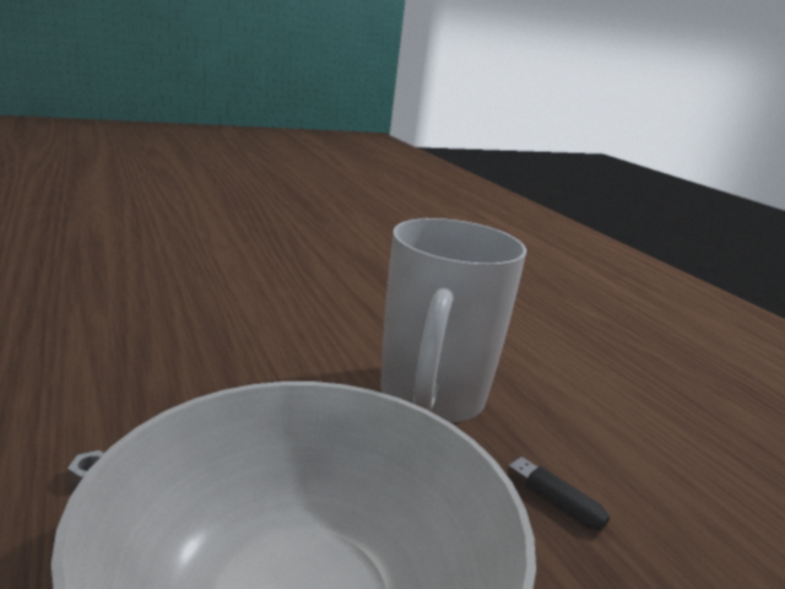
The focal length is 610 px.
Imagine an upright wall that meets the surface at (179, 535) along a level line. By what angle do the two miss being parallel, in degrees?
~48°
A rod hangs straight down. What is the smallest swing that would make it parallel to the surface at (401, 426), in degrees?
~23°
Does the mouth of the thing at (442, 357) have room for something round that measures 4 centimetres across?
yep
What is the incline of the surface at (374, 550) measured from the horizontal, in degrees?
~9°
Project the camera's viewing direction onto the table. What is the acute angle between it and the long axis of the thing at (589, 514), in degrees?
~47°
